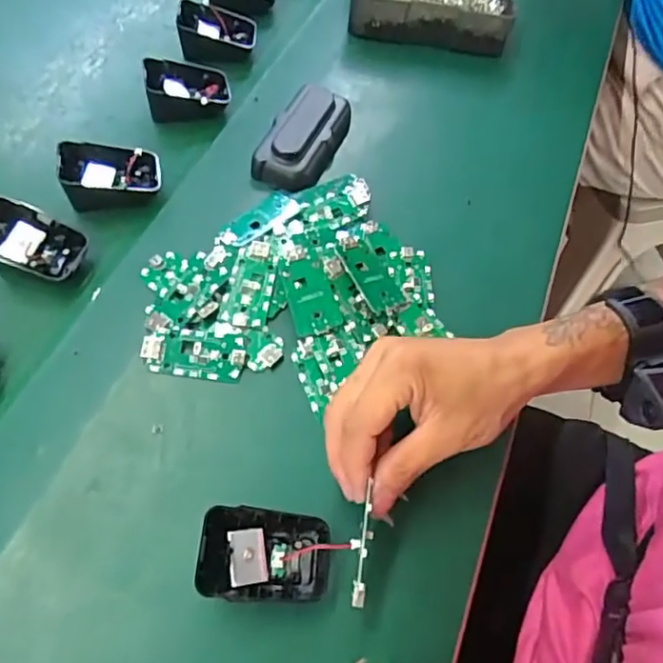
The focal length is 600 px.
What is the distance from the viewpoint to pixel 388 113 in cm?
54.3

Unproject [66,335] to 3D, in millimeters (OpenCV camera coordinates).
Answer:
(-176, 1, 411)

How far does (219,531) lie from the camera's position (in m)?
0.32

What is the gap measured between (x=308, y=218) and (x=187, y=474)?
202mm

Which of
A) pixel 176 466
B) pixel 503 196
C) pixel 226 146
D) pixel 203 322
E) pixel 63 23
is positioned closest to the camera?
pixel 176 466

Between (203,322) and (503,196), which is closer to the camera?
(203,322)

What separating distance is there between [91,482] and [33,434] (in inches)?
2.06

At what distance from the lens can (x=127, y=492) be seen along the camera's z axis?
0.36 metres

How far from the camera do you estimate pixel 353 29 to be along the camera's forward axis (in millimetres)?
573

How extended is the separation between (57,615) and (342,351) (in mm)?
215

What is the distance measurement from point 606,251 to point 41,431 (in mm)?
798

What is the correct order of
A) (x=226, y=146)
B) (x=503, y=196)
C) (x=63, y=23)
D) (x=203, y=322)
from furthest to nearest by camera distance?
1. (x=503, y=196)
2. (x=63, y=23)
3. (x=226, y=146)
4. (x=203, y=322)

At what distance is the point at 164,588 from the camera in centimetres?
34.2

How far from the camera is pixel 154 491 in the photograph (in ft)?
1.18

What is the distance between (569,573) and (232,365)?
1.001ft

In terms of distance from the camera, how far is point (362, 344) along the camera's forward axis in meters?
0.41

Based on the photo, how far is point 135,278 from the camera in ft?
1.40

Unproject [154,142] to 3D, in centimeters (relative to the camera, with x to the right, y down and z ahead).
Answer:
(-14.7, -16.0, 50.2)

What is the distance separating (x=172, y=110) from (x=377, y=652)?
1.393 feet

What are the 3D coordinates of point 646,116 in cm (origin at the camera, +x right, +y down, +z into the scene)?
(40.4, -27.6, 72.6)

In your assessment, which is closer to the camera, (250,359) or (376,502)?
(376,502)

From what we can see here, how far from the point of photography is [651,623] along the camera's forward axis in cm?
35.5

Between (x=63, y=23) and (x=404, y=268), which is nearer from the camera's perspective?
(x=404, y=268)
